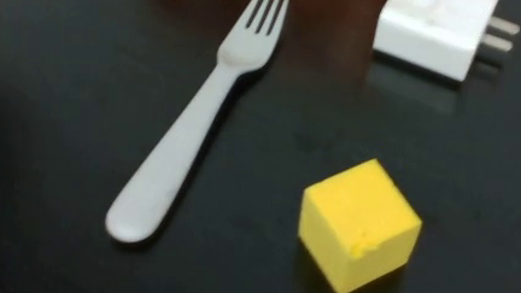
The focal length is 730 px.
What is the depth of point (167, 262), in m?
0.309
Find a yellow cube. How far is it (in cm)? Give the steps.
Position in the image: (361, 227)
Edges: (334, 176), (383, 274)
Size in the image = √((383 − 334)² + (274 − 176)²) = 110 px
Physical size ≈ 4.7 cm
Depth = focal length × physical size / size in the image = 730 × 4.7 / 110 = 31.2 cm
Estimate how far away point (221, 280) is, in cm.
30.5
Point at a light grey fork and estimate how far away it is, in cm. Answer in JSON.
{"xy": [138, 211], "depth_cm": 31.4}
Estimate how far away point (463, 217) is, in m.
0.334
